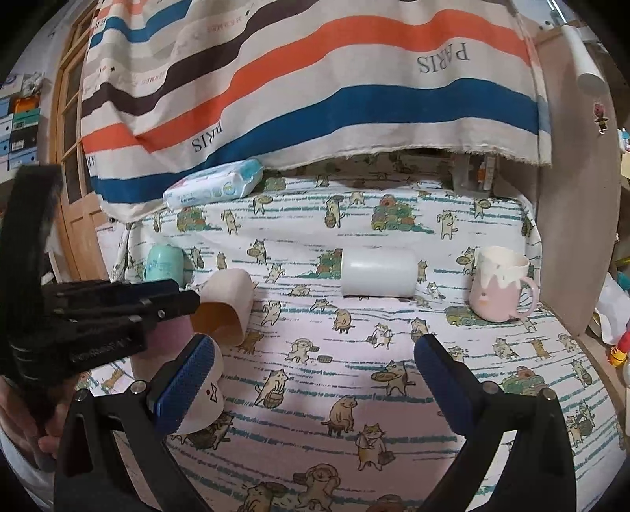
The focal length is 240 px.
A list of the two items meant to run from left to right was accidentally written right to left. Which item heads that mistaken list, the pink-and-cream mug or the teal cup near (165,260)?
=> the pink-and-cream mug
Which way should the camera turn, left or right, for the pink-and-cream mug to still be visible after whatever is at the centre of the current view has left the frame?
=> right
In a depth map from this camera where larger values mean farther, would the teal cup near (165,260) have a smaller value than the pink-and-cream mug?
=> no
If the gripper always grabs whichever remaining object is closest to the camera, would it grab the pink-and-cream mug later than the teal cup near (165,260)?
=> no
With zero at the image's left edge, would a horizontal ruler reading at the wipes pack exceed one at the white cup near (370,272)?
=> no
From the camera's spot, on which side of the wipes pack should I tell someone to look for the white cup near (370,272), left or right?
=> right
